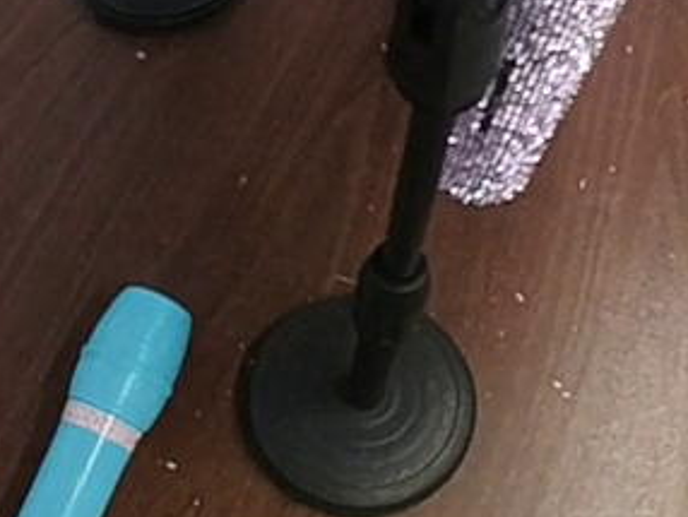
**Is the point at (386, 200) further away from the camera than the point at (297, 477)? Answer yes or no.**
yes

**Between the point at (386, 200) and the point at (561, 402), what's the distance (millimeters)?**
143

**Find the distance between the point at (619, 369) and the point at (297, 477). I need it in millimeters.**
174

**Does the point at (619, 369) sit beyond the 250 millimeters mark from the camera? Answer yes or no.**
yes

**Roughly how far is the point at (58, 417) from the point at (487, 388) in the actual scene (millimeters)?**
209

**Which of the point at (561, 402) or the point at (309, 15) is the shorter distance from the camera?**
point at (561, 402)

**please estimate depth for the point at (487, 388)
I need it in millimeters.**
395

